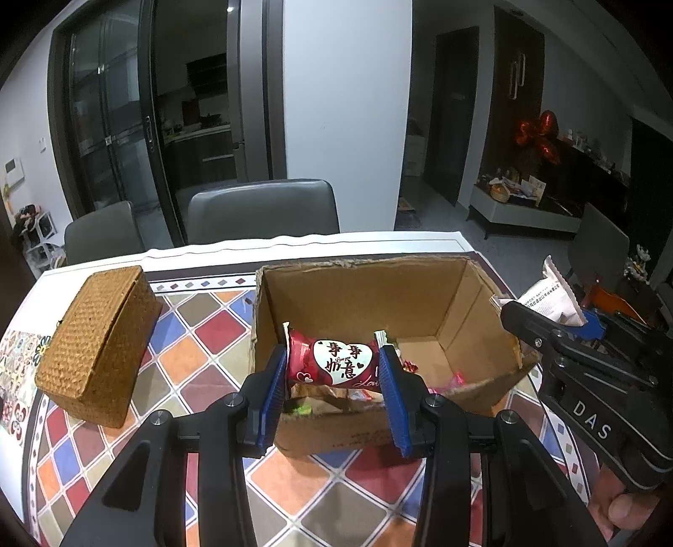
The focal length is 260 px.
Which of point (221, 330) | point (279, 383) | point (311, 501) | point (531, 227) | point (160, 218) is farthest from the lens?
point (531, 227)

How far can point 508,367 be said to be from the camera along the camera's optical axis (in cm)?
20.1

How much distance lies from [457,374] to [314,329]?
18.8cm

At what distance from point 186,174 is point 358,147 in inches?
105.48

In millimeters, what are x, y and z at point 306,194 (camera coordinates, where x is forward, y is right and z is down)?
(571, -61, -213)

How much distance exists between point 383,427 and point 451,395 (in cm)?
6.1

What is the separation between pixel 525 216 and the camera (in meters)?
1.834

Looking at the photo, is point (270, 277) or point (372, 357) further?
point (270, 277)

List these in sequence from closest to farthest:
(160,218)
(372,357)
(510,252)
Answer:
(372,357) < (160,218) < (510,252)

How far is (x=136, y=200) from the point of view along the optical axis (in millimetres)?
1233

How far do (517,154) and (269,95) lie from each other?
7.380ft

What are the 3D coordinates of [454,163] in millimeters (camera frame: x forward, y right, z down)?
(2394, 1327, -1343)

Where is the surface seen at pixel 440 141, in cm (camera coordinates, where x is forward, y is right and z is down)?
(259.6, 130.4, -175.7)

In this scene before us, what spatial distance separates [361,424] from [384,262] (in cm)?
15.4

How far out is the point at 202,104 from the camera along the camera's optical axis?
2.436 m

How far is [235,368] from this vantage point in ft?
1.054

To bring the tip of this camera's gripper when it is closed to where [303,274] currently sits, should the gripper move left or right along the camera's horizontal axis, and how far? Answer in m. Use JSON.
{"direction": "left", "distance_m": 0.029}

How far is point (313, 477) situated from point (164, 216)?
158.5 cm

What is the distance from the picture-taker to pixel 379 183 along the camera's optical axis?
1259 mm

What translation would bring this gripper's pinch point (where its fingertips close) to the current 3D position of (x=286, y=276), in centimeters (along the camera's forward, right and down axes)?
(11.5, -4.5, -4.4)

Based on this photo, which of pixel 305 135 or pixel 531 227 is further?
pixel 531 227

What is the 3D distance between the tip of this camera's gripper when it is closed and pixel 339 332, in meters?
0.186

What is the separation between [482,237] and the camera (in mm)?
2032

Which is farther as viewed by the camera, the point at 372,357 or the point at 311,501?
the point at 311,501

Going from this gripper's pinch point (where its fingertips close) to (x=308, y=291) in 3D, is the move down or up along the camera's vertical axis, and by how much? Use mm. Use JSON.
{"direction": "up", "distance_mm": 30}

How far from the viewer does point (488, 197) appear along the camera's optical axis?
72.03 inches

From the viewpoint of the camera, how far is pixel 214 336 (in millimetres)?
361
